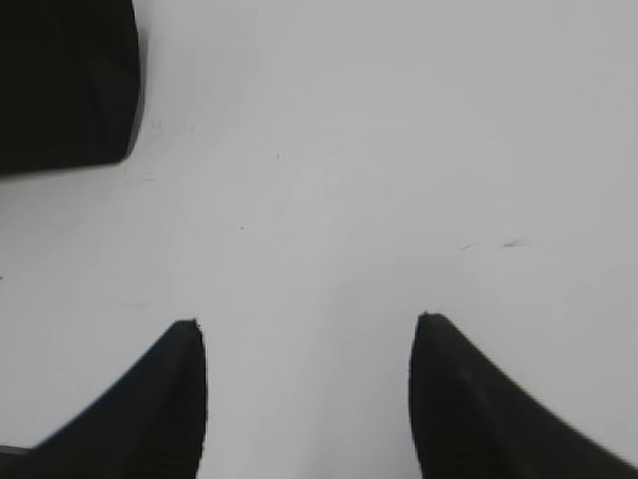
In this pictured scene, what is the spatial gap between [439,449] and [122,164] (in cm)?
35.6

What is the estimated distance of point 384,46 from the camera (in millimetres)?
462

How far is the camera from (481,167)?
39.5 cm

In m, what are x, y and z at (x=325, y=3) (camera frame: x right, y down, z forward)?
(0.005, -0.190, 0.492)

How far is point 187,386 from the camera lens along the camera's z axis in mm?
101

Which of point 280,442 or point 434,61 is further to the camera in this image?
point 434,61

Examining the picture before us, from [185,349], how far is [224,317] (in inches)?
9.76

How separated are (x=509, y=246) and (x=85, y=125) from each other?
0.906 feet

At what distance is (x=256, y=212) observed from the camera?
38.5 centimetres

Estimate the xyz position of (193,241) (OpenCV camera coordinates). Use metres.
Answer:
(-0.077, 0.001, 0.376)

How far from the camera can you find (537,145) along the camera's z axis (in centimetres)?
40.2

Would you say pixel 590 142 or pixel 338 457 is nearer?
pixel 338 457

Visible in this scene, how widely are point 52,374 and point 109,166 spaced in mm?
145

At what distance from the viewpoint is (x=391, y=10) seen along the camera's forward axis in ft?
1.59

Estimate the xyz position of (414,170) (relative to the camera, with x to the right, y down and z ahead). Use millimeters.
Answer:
(62, -45, 396)

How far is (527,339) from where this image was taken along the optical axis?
12.88 inches

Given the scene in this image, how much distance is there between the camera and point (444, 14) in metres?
0.48

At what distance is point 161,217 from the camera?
0.39 meters

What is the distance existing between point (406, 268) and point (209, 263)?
11.7 centimetres

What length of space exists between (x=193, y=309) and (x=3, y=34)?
7.50 inches
